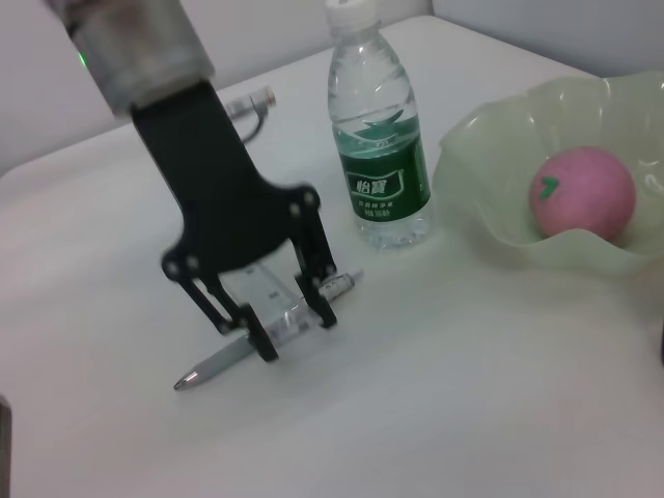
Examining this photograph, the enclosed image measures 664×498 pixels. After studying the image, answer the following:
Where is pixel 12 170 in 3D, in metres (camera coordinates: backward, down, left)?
(-0.757, -0.096, 0.389)

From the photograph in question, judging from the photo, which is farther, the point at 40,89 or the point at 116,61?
the point at 40,89

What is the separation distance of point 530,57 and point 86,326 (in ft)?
1.696

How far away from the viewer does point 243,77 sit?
838mm

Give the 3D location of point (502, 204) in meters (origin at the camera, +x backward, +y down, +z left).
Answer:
(-0.462, -0.034, -0.120)

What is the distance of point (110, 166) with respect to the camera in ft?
2.312

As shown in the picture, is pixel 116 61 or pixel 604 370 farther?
pixel 604 370

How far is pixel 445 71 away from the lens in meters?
0.703

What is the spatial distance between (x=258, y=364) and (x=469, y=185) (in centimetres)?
19.6

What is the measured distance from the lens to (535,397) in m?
0.338

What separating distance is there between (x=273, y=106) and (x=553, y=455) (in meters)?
0.521

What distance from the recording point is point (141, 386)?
41.3 cm

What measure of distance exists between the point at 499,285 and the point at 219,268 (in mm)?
190

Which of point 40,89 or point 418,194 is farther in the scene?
point 40,89

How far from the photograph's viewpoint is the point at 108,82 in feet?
0.933

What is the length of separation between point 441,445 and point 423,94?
43.5 centimetres

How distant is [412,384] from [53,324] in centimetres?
29.3

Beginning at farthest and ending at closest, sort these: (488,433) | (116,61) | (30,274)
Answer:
(30,274) → (488,433) → (116,61)

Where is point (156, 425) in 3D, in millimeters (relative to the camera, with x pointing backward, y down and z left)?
(-383, 106, 111)

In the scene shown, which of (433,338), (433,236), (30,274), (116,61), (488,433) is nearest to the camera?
(116,61)

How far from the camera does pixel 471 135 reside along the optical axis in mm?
479

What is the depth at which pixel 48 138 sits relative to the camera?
0.767 m

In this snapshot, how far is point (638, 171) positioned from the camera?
1.531 feet
